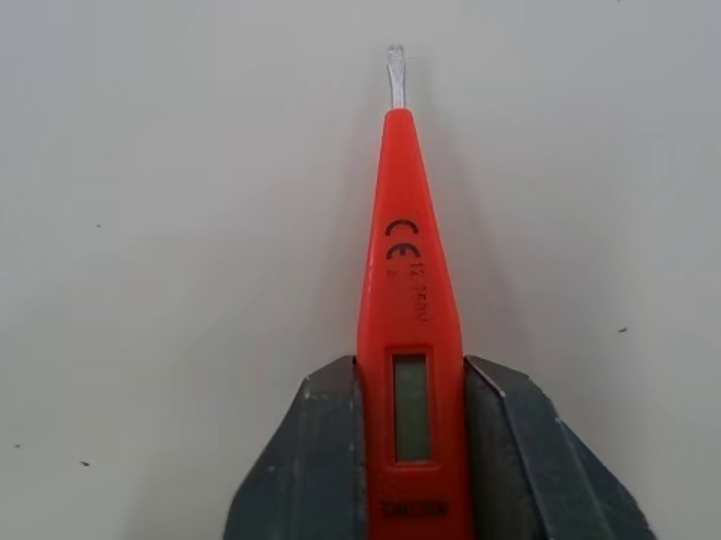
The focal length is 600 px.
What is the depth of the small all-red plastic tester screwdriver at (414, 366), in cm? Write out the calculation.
Real size ≈ 1.6 cm
Edge pixels: (358, 368), (462, 366)
Apparent size = sqrt((462 - 358)^2 + (368 - 366)^2) = 104 px
Depth = focal length * real size / apparent size = 600 * 1.6 / 104 = 9.2 cm
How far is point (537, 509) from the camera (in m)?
0.063
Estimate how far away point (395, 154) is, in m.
0.103
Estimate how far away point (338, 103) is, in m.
0.116
